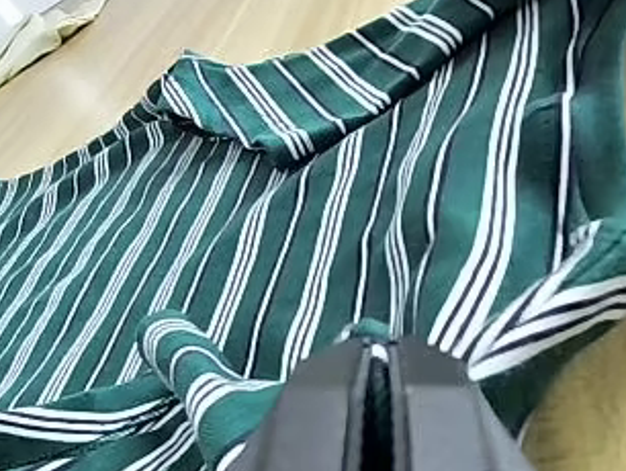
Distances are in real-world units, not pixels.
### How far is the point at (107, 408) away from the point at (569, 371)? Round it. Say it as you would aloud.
twelve centimetres

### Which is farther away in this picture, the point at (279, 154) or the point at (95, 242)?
the point at (95, 242)

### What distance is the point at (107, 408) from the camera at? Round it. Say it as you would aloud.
seventeen centimetres

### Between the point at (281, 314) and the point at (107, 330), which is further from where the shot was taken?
the point at (107, 330)

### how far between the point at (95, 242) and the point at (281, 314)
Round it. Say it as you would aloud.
seventeen centimetres

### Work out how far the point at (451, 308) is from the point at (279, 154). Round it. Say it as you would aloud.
fifteen centimetres

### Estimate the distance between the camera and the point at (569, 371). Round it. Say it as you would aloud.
thirteen centimetres

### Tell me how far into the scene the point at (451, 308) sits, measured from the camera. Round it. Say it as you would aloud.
thirteen centimetres

